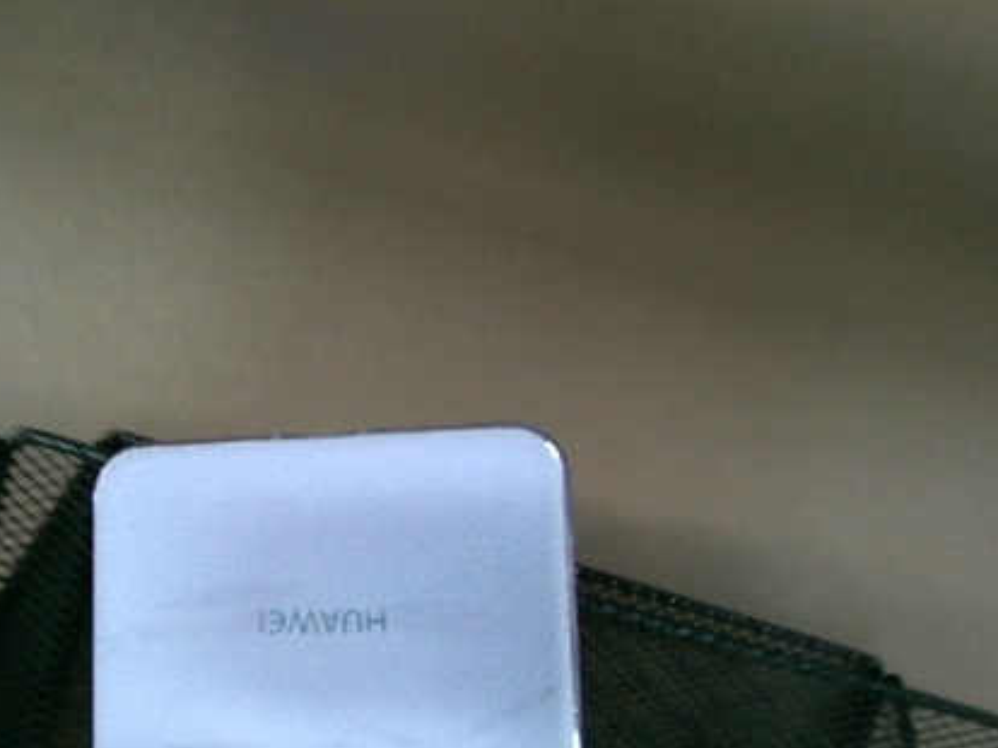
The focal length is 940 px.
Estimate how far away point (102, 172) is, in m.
0.27
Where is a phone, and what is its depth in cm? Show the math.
Pixel: (336, 691)
Edge pixels: (91, 723), (580, 716)
Apparent span = sqrt((580 - 91)**2 + (723 - 716)**2) = 489 px
True span ~ 7.4 cm
Depth = focal length * true span / apparent span = 940 * 7.4 / 489 = 14.2 cm
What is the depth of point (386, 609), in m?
0.14
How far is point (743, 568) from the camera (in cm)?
28.2
